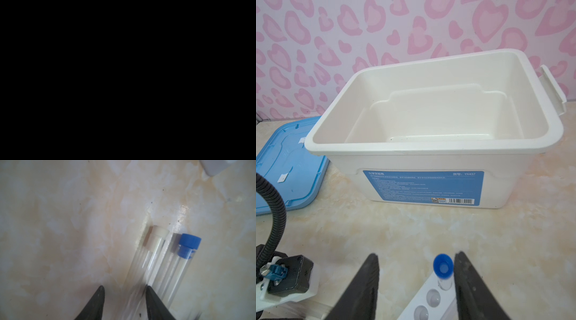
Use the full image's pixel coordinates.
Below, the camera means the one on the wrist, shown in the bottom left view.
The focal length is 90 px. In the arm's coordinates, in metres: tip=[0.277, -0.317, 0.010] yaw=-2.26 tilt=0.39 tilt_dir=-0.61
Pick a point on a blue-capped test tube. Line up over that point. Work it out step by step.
Blue-capped test tube: pixel (184, 257)
Spot straight below the gripper: (123, 289)
Error right in the picture ≈ 0.056 m
Error up in the picture ≈ 0.037 m
Picture right, in the arm's axes = (cos(yaw), sin(yaw)) = (cos(-2.26), sin(-2.26)) = (-0.636, -0.772)
Picture up, in the arm's axes = (-sin(yaw), cos(yaw)) = (0.772, -0.636)
Move = error right × picture right + error up × picture up = 0.056 × (-0.636, -0.772) + 0.037 × (0.772, -0.636) = (-0.007, -0.067) m
Goal = tip + move = (0.277, -0.317) + (-0.007, -0.067) = (0.270, -0.384) m
Distance to move = √((-0.007)² + (-0.067)²) = 0.067 m
Lined up before moving (within 0.02 m)? 0.067 ≥ 0.02, so no
